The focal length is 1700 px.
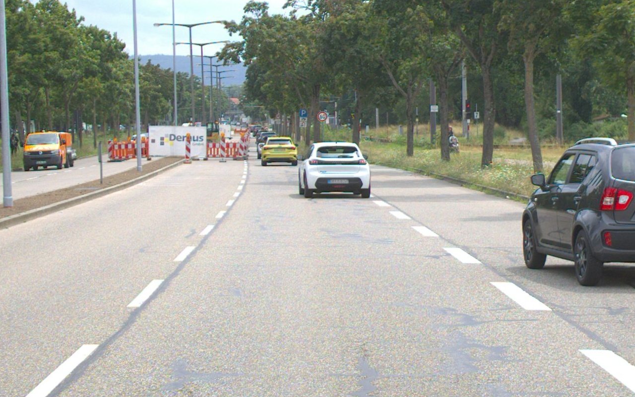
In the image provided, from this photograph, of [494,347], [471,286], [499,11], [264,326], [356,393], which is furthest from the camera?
[499,11]

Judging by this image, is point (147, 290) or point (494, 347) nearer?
point (494, 347)

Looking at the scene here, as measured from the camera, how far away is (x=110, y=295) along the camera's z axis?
55.0ft

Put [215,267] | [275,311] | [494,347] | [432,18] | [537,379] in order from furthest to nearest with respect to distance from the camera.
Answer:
[432,18] > [215,267] > [275,311] > [494,347] > [537,379]

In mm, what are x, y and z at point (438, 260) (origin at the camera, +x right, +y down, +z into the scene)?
(1559, 787, 21855)

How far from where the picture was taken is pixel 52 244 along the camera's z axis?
24476 mm

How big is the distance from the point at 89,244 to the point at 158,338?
11630mm

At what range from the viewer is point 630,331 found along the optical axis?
14.2 metres

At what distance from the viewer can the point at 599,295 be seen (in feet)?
56.9

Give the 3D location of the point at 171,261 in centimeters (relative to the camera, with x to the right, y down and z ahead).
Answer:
(-183, 79, 2146)

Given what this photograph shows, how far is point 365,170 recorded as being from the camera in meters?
43.3

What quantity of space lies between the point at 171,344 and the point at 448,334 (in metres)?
2.30

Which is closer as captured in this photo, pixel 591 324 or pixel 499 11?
pixel 591 324

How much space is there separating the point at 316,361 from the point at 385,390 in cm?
145

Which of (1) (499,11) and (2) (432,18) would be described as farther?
(2) (432,18)

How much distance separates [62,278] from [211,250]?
14.9ft

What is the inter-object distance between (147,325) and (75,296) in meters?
2.64

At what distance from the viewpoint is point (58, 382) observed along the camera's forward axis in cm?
1102

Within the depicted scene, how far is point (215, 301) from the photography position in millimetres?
16380

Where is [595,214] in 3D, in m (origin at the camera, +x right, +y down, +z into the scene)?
(2.86, 0.16, 17.47)

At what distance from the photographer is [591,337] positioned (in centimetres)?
1376

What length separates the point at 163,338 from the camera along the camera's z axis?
13479 millimetres

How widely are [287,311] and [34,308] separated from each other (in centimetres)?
237
